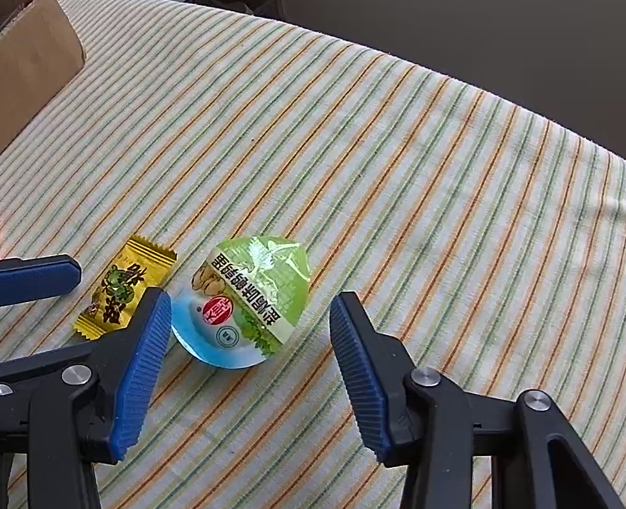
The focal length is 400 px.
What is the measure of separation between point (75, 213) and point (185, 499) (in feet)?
0.441

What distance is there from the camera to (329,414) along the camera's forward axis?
12.5 cm

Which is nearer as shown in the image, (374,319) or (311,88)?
(374,319)

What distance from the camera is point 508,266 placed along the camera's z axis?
0.141 m

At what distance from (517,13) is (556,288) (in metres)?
0.513

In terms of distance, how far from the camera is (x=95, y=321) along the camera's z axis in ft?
0.442

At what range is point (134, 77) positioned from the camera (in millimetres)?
201

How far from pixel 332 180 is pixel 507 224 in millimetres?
76

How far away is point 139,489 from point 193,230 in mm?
105

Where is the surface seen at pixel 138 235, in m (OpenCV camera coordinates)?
(-0.073, -0.007, 0.156)

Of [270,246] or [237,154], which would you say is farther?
[237,154]

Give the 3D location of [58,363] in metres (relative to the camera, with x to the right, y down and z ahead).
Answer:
(-0.072, 0.035, 0.097)

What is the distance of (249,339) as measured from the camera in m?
0.121

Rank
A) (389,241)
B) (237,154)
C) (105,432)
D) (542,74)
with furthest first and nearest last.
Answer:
(542,74), (237,154), (389,241), (105,432)

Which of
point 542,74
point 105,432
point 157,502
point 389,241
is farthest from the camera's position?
point 542,74

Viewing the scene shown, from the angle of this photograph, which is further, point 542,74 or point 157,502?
point 542,74

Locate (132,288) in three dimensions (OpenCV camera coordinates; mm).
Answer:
(-67, 14, 140)

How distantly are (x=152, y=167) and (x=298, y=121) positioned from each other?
0.071m

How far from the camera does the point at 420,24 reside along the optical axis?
56.2cm

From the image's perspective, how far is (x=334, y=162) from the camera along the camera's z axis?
0.165 meters

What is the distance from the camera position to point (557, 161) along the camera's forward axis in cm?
15.6

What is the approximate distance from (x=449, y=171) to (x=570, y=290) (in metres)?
0.072

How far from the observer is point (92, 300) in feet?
0.458
